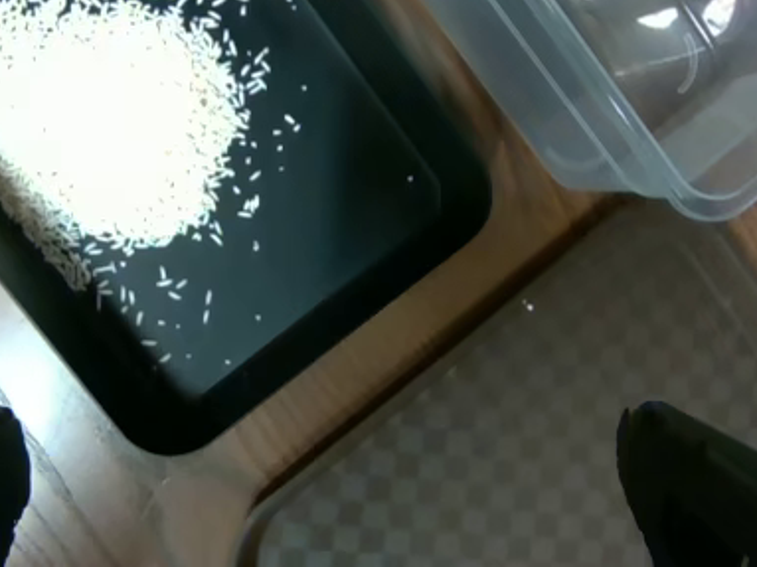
How far is the black tray at pixel (378, 198) beyond where the jaws currently end, along the gripper axis? 209 millimetres
The black tray at pixel (378, 198) is on the left or the right of the end effector? Right
